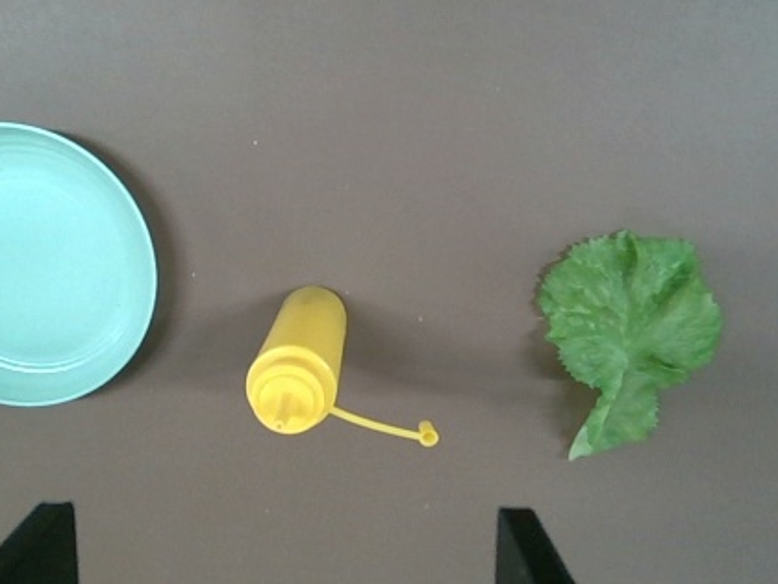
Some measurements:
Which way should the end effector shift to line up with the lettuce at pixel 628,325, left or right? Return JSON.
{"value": "right"}
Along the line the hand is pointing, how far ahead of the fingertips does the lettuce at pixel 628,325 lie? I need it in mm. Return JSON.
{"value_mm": 322}
